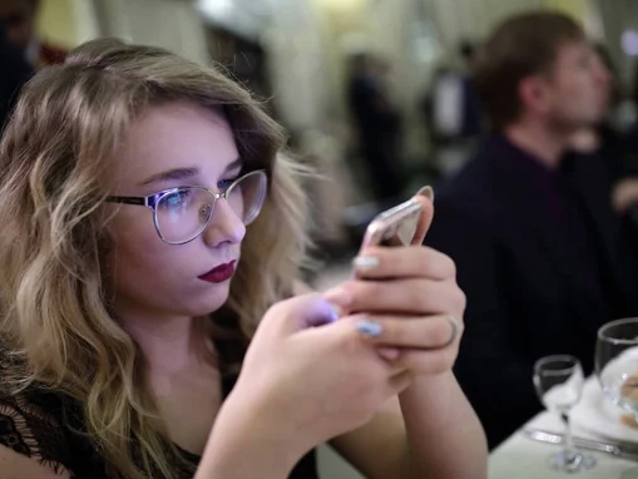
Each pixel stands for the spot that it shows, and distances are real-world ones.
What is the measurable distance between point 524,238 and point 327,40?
571 centimetres

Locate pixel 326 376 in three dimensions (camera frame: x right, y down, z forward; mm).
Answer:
(7, 120, 595)

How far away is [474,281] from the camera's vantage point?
1.69 meters

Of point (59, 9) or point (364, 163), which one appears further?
point (364, 163)

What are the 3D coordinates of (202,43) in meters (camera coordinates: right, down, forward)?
(-0.74, -1.24, 4.33)

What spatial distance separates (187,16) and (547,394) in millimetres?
3693

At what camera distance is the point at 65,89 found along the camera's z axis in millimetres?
862

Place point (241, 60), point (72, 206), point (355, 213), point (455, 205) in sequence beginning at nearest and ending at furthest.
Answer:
point (72, 206)
point (241, 60)
point (455, 205)
point (355, 213)

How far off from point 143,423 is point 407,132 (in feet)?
22.9

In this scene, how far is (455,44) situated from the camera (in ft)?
22.5

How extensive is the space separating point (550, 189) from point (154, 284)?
4.81 feet

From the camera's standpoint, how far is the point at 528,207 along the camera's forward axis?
193 centimetres

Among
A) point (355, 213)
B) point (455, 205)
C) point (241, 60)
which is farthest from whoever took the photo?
point (355, 213)

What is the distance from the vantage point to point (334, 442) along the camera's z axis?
3.64ft

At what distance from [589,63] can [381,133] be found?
4.76 m

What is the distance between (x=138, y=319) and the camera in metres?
0.96

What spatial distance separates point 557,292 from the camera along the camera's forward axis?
1843 millimetres

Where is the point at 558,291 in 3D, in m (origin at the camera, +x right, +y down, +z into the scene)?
(0.65, 0.14, 1.85)

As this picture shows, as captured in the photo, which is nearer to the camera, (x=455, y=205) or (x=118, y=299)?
(x=118, y=299)

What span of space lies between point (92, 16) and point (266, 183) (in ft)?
8.95

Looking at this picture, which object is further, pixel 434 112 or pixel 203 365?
pixel 434 112

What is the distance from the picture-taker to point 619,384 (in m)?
0.88

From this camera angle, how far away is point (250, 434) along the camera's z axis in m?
0.61
